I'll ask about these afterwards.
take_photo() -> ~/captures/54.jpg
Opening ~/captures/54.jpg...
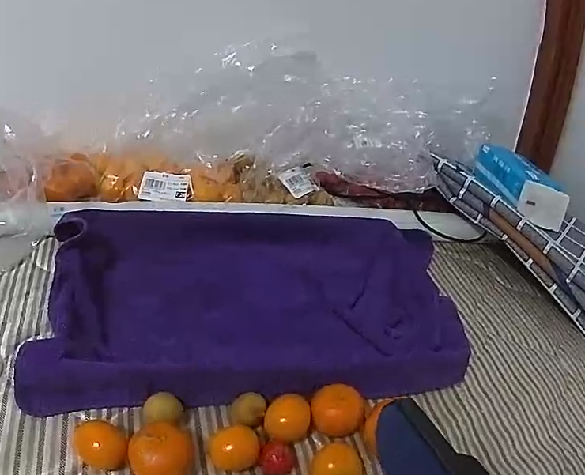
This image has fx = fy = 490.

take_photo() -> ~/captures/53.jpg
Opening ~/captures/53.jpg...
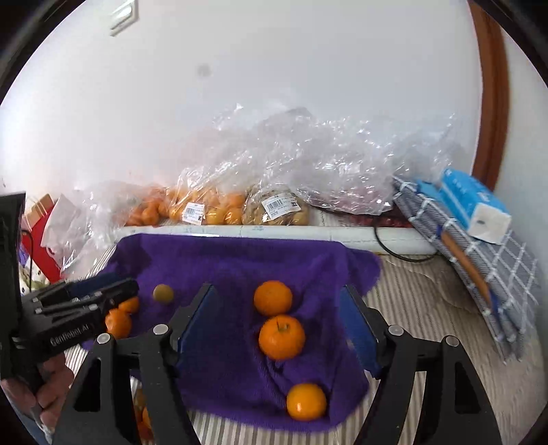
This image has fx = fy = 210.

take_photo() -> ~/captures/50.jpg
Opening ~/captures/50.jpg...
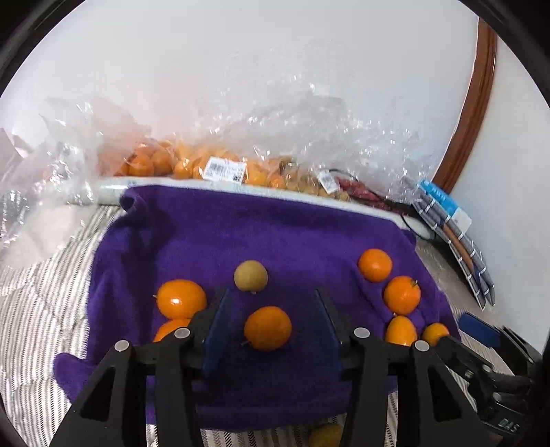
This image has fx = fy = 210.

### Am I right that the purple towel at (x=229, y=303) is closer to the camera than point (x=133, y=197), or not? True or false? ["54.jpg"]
True.

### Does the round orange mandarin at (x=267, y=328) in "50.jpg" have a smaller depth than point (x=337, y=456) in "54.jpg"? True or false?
True.

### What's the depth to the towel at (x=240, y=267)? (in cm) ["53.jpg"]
27.4 centimetres.

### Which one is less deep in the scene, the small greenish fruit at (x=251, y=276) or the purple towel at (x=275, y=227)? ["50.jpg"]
The small greenish fruit.

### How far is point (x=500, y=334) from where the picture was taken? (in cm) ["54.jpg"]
46.9 centimetres.

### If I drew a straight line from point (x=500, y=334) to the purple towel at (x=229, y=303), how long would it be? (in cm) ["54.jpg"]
28.3 centimetres.

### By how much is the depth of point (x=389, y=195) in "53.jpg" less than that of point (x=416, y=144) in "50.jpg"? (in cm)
15.5 centimetres.

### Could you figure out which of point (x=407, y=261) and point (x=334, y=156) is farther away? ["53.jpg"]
Point (x=334, y=156).

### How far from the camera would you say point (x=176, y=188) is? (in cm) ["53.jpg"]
40.6 centimetres.

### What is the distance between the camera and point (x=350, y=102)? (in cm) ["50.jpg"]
33.3 centimetres.

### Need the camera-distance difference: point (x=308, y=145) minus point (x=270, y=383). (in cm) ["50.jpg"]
20.6 centimetres.

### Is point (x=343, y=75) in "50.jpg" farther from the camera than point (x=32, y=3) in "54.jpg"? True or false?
False.

